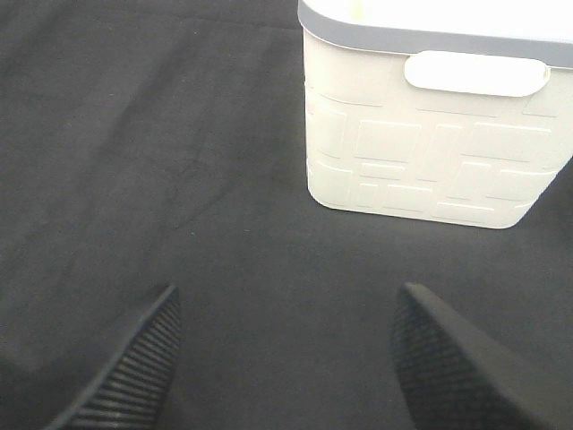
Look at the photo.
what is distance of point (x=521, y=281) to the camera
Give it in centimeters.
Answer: That's 41.0 centimeters.
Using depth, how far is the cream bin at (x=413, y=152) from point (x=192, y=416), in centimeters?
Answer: Roughly 26.9 centimeters in a straight line.
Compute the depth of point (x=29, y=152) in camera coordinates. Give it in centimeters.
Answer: I'd say 50.7 centimeters.
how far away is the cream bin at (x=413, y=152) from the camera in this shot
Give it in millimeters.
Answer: About 374 millimeters from the camera.
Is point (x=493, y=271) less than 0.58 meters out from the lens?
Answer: yes
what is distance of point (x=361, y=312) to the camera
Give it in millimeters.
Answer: Roughly 390 millimeters from the viewpoint.
